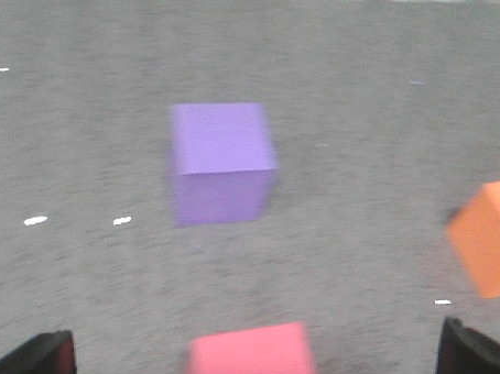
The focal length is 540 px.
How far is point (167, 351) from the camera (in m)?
0.337
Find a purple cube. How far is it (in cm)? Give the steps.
Position in the image: (225, 164)
Opposite edges: (222, 103), (226, 221)
Size in pixels = √((226 − 222)² + (221 − 103)²) = 118 px
Real size ≈ 8.2 cm
Depth = focal length × real size / size in pixels = 540 × 8.2 / 118 = 37.5 cm
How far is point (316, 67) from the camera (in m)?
0.506
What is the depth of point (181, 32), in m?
0.501
